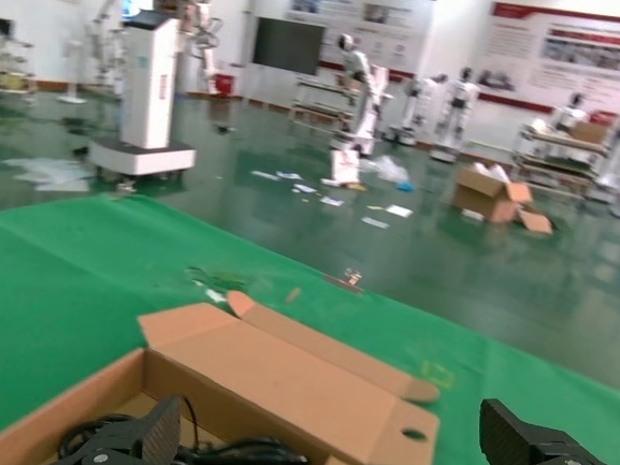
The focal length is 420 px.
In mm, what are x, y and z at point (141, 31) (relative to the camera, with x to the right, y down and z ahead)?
(-1096, -1305, 2687)

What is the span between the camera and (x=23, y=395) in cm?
38.5

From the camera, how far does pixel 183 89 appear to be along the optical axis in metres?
5.891

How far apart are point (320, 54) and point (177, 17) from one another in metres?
3.663

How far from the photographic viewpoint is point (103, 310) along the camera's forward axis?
0.526 metres

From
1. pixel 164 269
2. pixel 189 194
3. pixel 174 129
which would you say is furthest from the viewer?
pixel 174 129

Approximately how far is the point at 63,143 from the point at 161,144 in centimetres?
122.3

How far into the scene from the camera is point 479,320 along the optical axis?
2.294 m

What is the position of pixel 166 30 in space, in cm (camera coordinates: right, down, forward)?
(-94.7, -132.9, 272.5)

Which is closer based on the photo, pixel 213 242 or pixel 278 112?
pixel 213 242

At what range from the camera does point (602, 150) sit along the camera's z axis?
480.7cm

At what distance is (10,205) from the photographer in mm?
2407

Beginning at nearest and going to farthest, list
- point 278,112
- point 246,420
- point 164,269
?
1. point 246,420
2. point 164,269
3. point 278,112

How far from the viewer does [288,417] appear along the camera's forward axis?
368 millimetres

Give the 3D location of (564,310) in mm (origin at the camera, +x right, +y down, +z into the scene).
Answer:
(1560, 481, 2579)

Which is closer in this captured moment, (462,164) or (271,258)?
(271,258)

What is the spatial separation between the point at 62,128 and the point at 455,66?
475.9cm

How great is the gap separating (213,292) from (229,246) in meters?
0.164

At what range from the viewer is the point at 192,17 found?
9.037 feet

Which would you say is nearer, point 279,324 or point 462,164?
point 279,324

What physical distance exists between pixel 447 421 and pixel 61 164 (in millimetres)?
3432

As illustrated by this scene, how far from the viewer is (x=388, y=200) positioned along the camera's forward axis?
152.75 inches

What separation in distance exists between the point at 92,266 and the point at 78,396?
0.304 m
